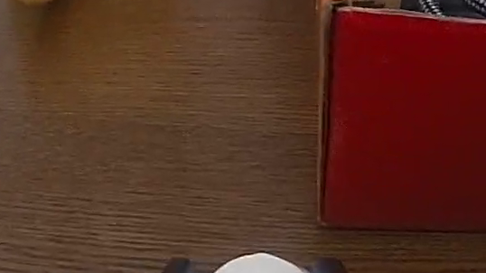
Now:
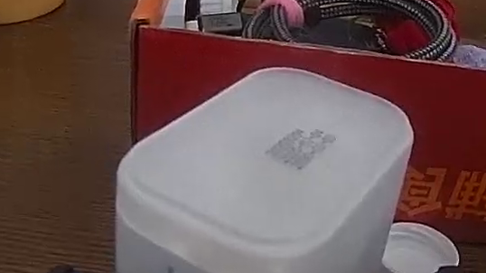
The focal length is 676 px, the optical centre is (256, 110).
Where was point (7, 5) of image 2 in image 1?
out of view
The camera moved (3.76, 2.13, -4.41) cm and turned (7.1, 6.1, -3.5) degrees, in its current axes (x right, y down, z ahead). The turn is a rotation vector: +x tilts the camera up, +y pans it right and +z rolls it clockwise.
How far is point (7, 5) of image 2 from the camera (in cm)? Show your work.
Same point in image 1: out of view, so can't triangulate
Estimated depth ≈ 36.1 cm
